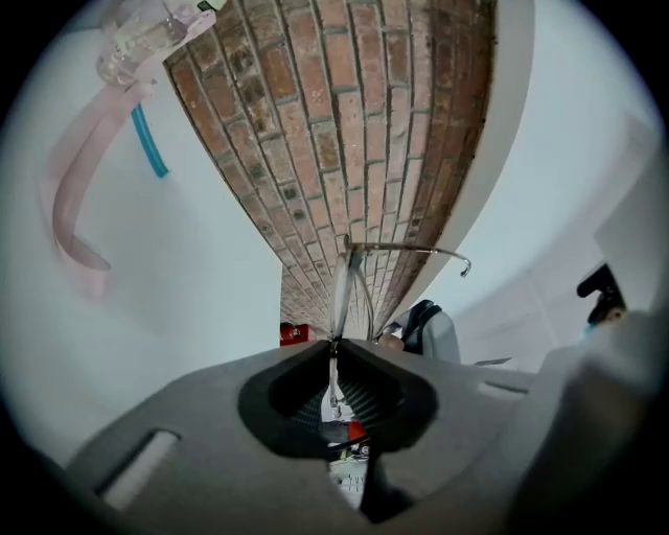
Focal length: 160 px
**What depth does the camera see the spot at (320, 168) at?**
It's about 36.0 centimetres away.

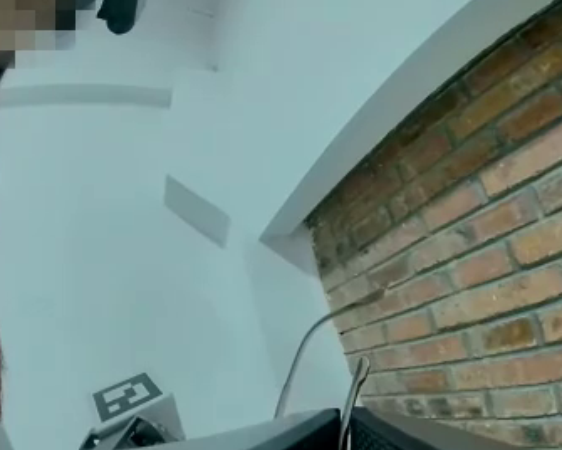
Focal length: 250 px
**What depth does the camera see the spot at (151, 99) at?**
It's about 93.5 centimetres away.

